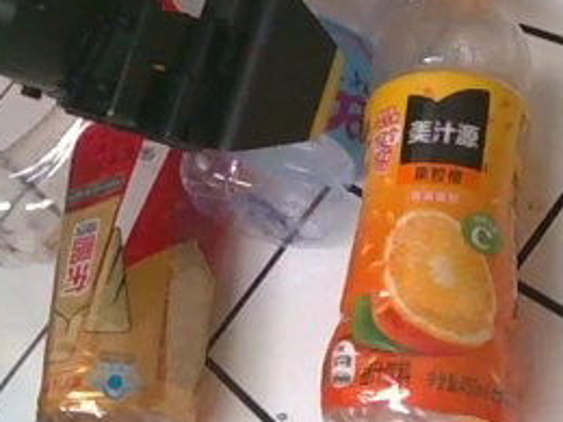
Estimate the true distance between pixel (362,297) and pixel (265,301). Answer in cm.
I'd say 10.8 cm.
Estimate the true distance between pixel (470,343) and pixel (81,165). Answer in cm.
I'd say 20.2 cm.
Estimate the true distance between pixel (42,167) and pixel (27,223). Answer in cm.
I'd say 3.2 cm.
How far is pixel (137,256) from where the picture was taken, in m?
0.350 m.
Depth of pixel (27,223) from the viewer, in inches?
It's about 17.8 in away.
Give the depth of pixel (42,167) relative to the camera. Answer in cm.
The camera is 44.4 cm from pixel (42,167).
